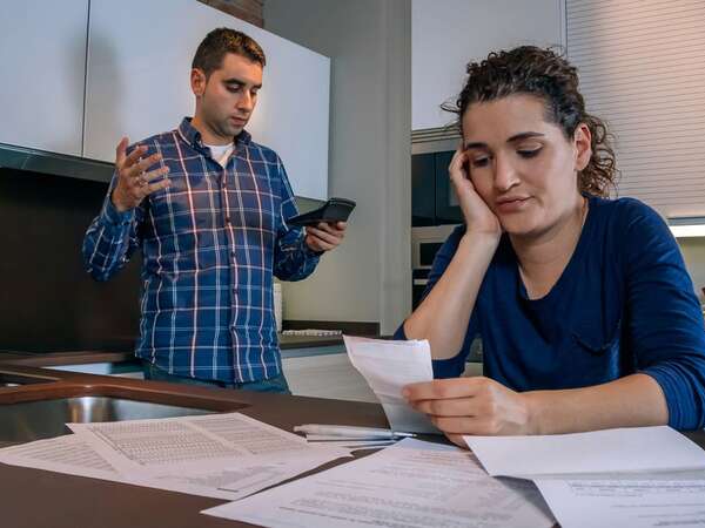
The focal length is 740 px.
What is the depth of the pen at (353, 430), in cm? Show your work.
Opposite edges: (293, 429), (415, 435)
True size across the line of sight ≈ 14.4 cm
Size in the image = √((415 − 293)² + (435 − 429)²) = 122 px
Depth = focal length × true size ÷ size in the image = 740 × 14.4 ÷ 122 = 87.3 cm
